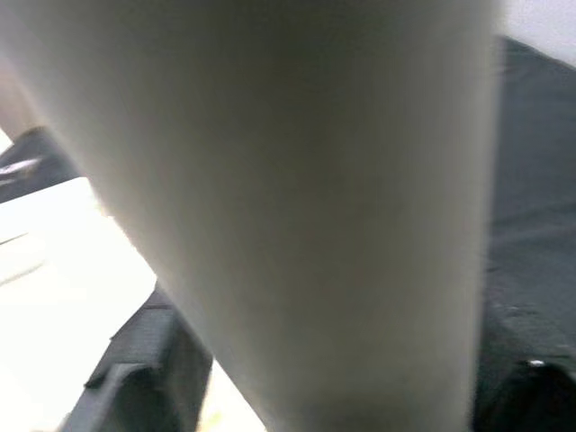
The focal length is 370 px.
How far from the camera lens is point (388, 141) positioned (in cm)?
4.6

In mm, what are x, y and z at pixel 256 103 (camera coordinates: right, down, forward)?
(-4, -13, 44)

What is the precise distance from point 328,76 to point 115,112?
0.027 m

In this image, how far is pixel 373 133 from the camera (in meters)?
0.046

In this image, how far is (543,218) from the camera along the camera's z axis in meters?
0.224

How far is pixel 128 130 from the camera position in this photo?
4.6 cm

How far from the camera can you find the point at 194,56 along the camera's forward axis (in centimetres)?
4.2

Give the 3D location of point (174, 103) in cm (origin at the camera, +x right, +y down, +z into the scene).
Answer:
(-1.4, -1.3, 4.4)

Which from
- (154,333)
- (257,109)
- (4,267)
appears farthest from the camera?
(4,267)

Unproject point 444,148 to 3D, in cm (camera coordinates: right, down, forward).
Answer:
(2.1, -0.9, 5.0)

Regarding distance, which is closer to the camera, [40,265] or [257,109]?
[257,109]

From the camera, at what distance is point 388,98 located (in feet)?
0.148

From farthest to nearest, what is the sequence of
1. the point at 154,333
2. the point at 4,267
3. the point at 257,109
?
1. the point at 4,267
2. the point at 154,333
3. the point at 257,109

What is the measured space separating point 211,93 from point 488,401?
0.219 feet

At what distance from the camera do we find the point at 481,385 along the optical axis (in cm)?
6.3

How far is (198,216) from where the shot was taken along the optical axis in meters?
0.050

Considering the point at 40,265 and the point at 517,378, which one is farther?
the point at 40,265

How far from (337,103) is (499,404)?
57 mm

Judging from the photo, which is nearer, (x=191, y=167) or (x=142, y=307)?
(x=191, y=167)

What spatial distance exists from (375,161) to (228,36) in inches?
0.91

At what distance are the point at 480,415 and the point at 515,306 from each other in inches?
0.80

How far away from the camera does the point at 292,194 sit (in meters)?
0.047
